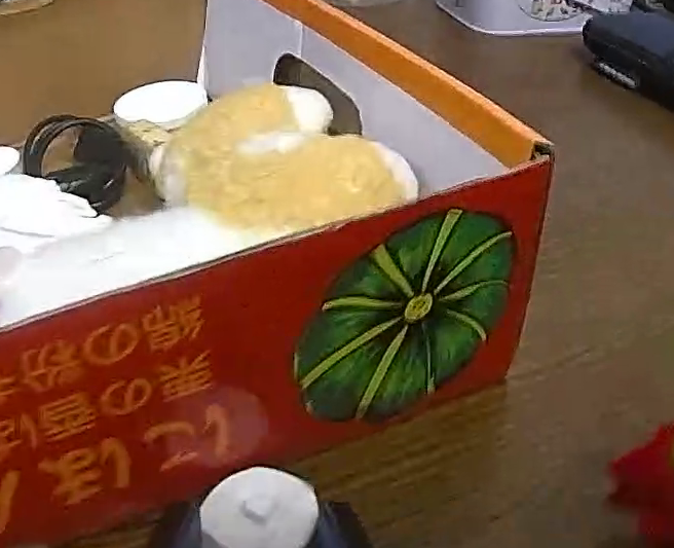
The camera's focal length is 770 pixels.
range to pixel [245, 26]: 30 cm
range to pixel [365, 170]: 18 cm
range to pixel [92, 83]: 32 cm
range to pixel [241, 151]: 20 cm
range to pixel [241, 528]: 15 cm
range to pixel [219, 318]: 14 cm
